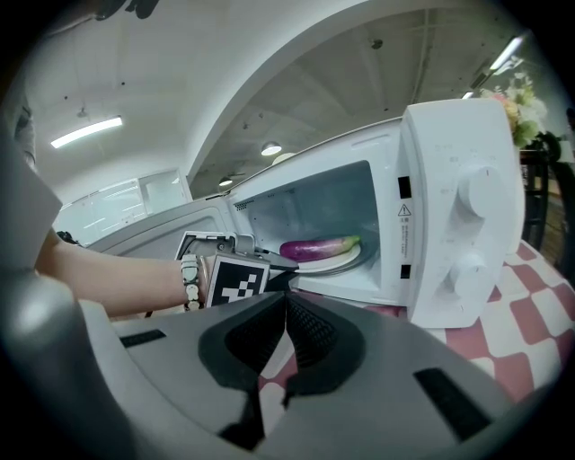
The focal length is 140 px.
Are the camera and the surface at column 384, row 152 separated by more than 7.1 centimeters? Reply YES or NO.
YES

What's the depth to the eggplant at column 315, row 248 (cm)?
25.8 centimeters

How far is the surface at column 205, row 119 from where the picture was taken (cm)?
150.2 centimeters

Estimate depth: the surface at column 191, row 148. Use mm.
2096 millimeters

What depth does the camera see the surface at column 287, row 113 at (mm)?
2955 millimeters

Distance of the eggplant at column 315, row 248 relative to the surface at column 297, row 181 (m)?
0.131 meters

